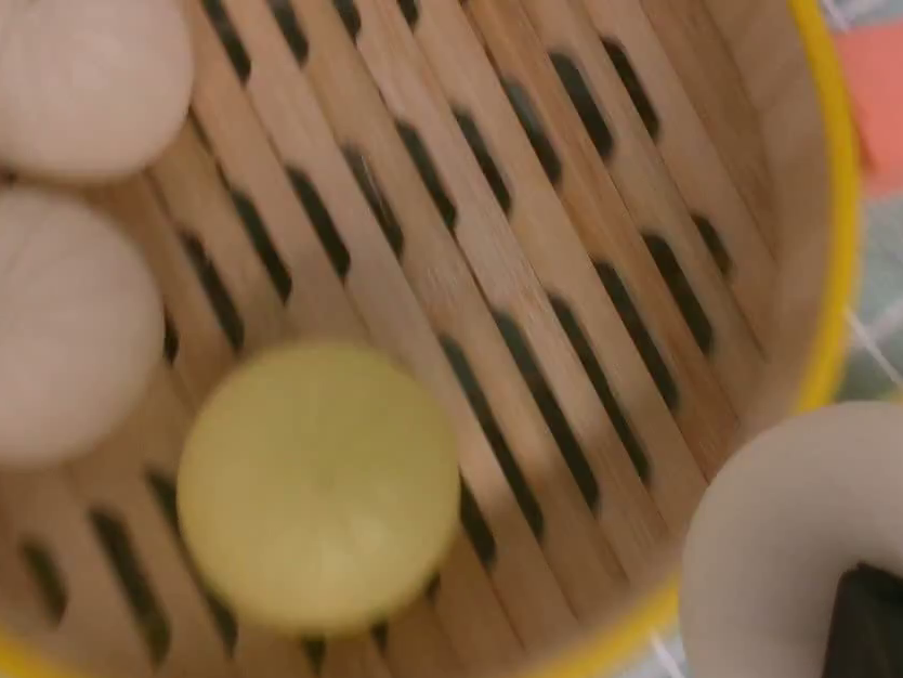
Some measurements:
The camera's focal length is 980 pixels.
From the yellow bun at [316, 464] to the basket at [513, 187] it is 9 cm.
